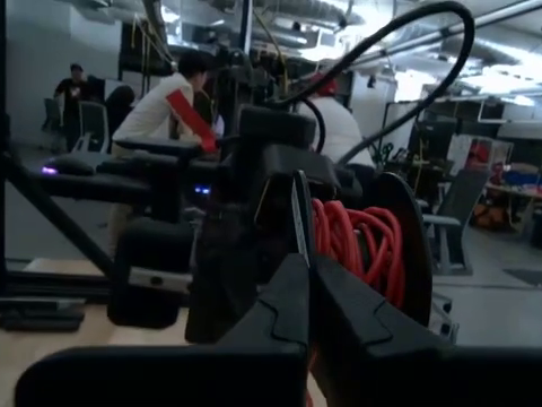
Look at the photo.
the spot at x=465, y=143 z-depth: 5.4 m
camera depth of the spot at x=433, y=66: 5.4 m
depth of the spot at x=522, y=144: 5.4 m
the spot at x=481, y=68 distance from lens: 5.3 m
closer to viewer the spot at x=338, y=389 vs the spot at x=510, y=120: The spot at x=338, y=389
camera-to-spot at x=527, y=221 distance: 5.2 m
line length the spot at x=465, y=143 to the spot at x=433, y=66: 1.2 m
